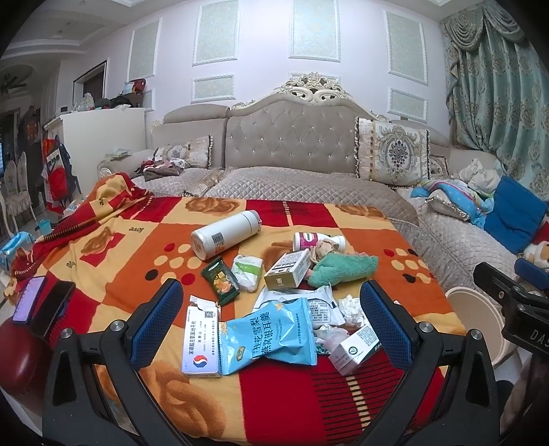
1. The pink-labelled bottle near (317, 237) further away than the dark green sachet near (220, 281)? Answer yes or no.
Yes.
2. Depth estimate for the white thermos near (225, 235), please.
42.4 cm.
3. Which has the larger depth value, the small gold box near (288, 269) or point (266, 203)?
Point (266, 203).
4. The white medicine box near (202, 338) is less than 9.8 cm from camera, true? Answer yes or no.
No.
5. Tell me if the teal cloth near (343, 269) is nearer to the camera than 20 cm. Answer yes or no.
No.
